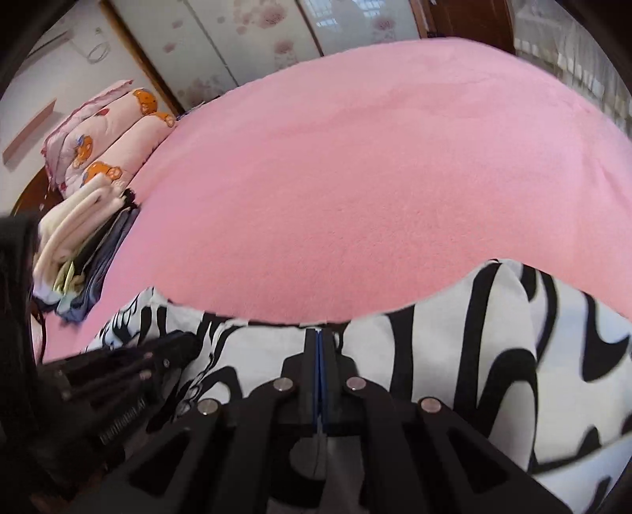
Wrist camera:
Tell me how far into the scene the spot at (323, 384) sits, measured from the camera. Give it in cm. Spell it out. Eight centimetres
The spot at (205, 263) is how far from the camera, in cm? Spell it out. Twenty-two centimetres
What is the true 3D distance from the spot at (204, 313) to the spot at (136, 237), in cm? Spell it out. Thirty centimetres
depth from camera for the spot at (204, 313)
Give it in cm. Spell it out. Eighteen centimetres
